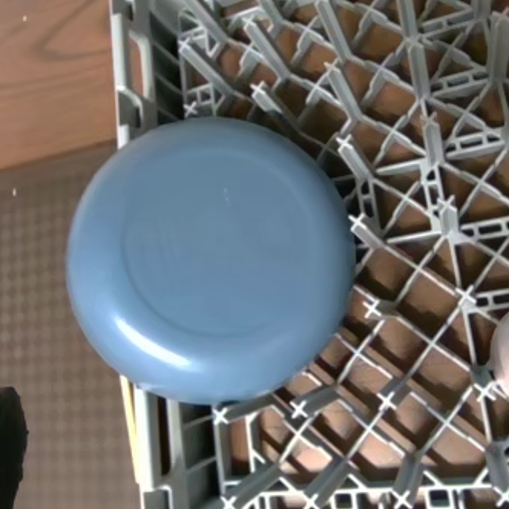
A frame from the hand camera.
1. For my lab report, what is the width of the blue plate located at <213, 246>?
17.8 cm.
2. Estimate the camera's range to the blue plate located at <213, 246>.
30.4 cm.
